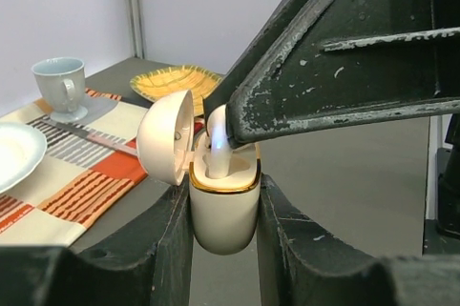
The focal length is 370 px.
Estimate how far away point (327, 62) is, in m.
0.110
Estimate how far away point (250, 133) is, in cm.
10.4
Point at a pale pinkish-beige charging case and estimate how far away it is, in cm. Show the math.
Pixel: (222, 199)
Opposite edges: (158, 100), (254, 229)
Apparent size = √((254 − 158)² + (229 − 100)²) = 161 px
Actual size ≈ 5.1 cm
Distance = focal length × actual size / apparent size = 370 × 5.1 / 161 = 11.7 cm
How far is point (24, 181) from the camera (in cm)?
50.8
